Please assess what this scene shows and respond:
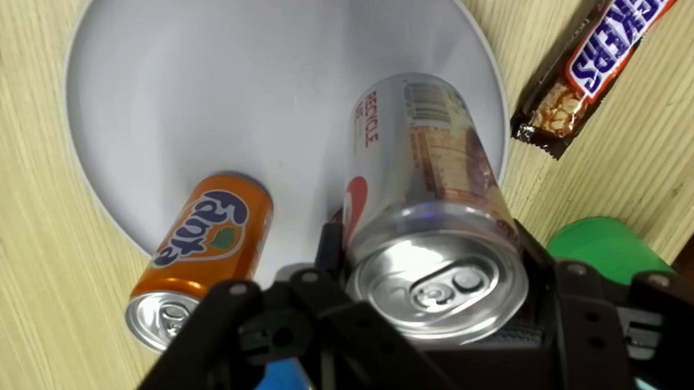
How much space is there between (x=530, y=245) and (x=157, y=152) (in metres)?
0.237

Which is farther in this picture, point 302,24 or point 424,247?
point 302,24

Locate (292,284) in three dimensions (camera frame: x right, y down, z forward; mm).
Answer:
(-14, 24, 117)

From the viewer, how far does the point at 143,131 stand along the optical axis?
10.99 inches

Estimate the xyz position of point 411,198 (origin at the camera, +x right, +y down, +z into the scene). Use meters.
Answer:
(0.019, 0.001, 0.134)

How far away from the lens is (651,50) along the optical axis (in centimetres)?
24.0

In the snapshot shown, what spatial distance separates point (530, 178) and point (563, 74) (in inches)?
3.06

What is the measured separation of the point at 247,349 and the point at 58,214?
291mm

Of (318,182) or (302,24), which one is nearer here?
(302,24)

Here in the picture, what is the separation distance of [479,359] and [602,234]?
238mm

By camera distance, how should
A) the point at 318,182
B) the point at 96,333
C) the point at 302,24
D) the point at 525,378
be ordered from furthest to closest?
the point at 96,333 → the point at 318,182 → the point at 302,24 → the point at 525,378

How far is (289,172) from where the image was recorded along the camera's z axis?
29.1cm

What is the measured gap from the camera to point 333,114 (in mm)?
266

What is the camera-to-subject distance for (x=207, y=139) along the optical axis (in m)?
0.280

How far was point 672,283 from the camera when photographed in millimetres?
116

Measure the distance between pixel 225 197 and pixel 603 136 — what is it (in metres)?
0.230

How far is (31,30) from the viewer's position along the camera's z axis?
0.251 m

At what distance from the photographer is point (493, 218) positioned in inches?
5.18

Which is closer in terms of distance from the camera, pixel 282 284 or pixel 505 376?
pixel 505 376

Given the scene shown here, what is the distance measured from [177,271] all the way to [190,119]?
101 mm

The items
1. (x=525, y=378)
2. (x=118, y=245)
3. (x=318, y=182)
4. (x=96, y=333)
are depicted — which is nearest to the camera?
(x=525, y=378)

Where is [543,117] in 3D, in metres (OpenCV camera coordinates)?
(0.105, -0.042, 0.241)

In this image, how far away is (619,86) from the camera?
252 millimetres
